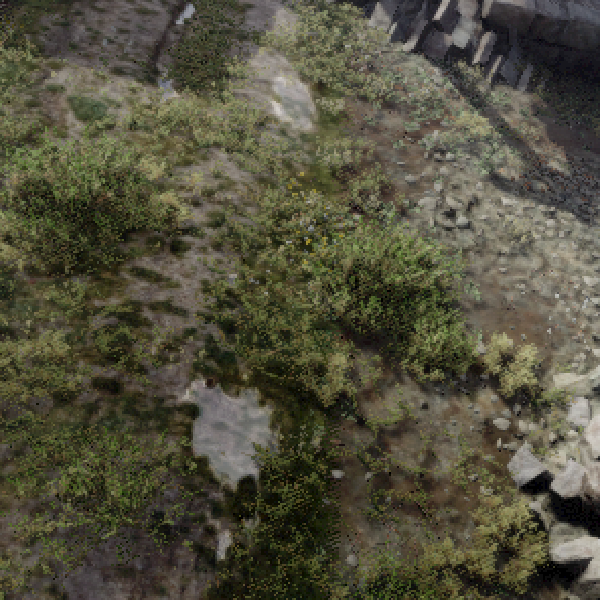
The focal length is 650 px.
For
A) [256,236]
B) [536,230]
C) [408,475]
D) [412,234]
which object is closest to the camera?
[408,475]

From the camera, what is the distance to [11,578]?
5.14 m

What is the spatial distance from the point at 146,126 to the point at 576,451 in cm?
675

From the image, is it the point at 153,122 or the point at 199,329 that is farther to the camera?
the point at 153,122

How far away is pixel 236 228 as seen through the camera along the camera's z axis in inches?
319

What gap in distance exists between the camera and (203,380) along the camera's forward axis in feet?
21.8

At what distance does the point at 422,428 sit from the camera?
6.80 metres

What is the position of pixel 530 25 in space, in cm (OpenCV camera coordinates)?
(425, -490, 1205)

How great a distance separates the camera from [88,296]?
718cm

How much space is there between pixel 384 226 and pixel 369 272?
1.59 meters

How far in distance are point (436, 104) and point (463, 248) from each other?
3.27 m

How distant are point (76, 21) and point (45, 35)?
59cm

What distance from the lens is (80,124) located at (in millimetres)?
8845

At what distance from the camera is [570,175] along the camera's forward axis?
34.5 ft

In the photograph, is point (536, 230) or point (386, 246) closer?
point (386, 246)

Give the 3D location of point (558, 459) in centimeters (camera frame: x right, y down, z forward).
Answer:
(289, 177, 672)

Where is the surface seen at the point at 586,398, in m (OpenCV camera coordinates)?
(3.47, 1.18, 7.32)

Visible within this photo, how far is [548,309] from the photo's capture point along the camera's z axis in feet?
27.5

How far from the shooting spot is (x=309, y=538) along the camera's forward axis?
19.0 ft

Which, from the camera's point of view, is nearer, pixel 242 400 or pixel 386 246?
pixel 242 400

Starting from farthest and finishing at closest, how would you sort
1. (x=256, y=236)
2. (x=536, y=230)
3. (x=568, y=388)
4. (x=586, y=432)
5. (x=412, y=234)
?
(x=536, y=230) > (x=412, y=234) > (x=256, y=236) > (x=568, y=388) > (x=586, y=432)

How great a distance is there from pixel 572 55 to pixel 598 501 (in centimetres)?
960

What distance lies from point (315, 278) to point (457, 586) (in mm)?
3926
